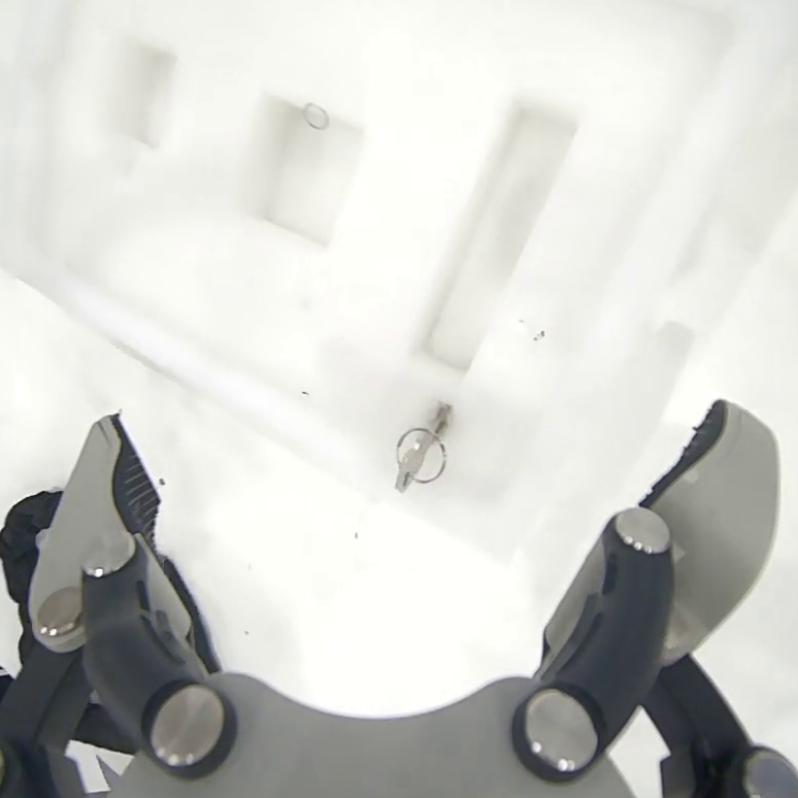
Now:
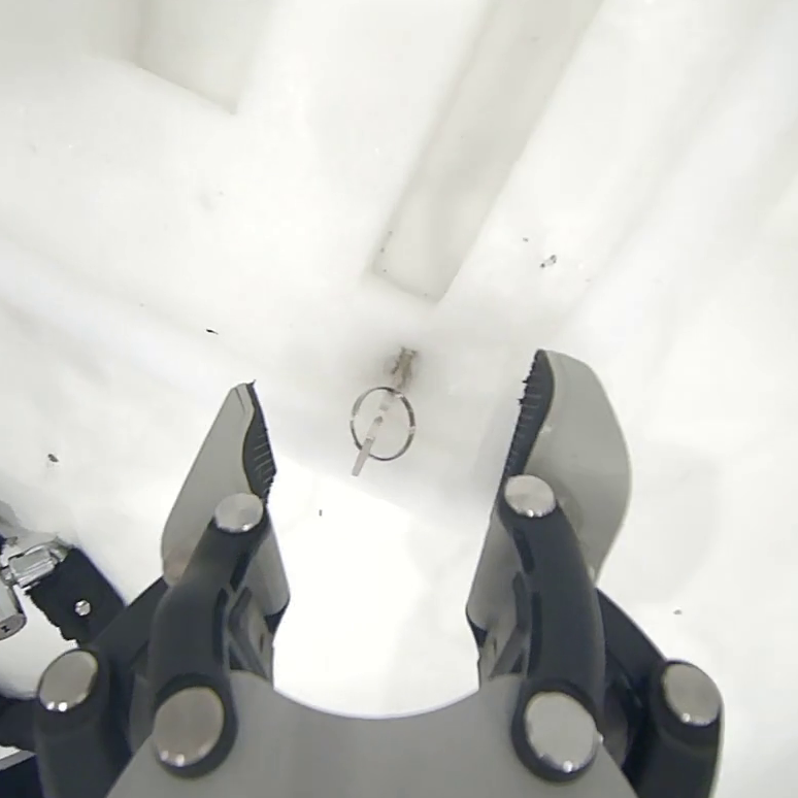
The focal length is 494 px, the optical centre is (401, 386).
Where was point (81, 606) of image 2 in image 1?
hidden
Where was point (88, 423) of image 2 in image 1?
[191, 454]
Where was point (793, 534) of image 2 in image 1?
[778, 577]
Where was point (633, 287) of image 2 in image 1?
[596, 347]
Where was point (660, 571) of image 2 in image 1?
hidden
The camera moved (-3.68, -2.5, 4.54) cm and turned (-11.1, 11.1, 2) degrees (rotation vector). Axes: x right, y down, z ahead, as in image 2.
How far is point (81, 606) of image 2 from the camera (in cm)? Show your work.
In image 1: hidden, so can't triangulate
Estimated depth ≈ 24.6 cm
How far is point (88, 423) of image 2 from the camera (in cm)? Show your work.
In image 1: (191, 454)
Lens distortion: small
Without the rotation = (191, 454) rotated by (11.1, -11.1, -2) degrees = (70, 370)
Shift in y = 370 − 423 = -53 px
Pixels from centre = 370 − 386 = -16 px
Depth = (focal length × move down − pixels from centre × move ahead) / shift = (494 × (-2.5) − (-16) × 4.54) / (-53) = (-1235 − (-72.64)) / (-53) = -1162.36 / (-53) = 21.9 cm
